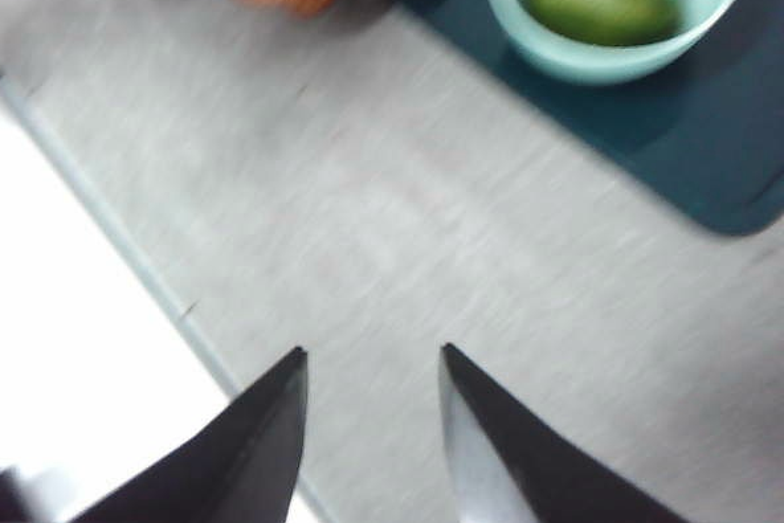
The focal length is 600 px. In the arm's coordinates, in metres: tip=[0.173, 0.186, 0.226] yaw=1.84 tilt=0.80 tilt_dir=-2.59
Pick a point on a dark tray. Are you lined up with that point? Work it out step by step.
Dark tray: at (694, 130)
Where the gripper would land if it went straight down: (474, 426)
Error right in the picture ~ 0.125 m
Error up in the picture ~ 0.150 m
Picture right, in the arm's axes = (cos(yaw), sin(yaw)) = (cos(1.84), sin(1.84)) = (-0.266, 0.964)
Picture up, in the arm's axes = (-sin(yaw), cos(yaw)) = (-0.964, -0.266)
Move = error right * picture right + error up * picture up = 0.125 * (-0.266, 0.964) + 0.150 * (-0.964, -0.266) = (-0.178, 0.081) m
New position = tip + move = (0.173, 0.186) + (-0.178, 0.081) = (-0.005, 0.267) m
Distance to move = sqrt((-0.178)**2 + 0.081**2) = 0.196 m
Lined up (within 0.02 m)? 0.196 >= 0.02, so no
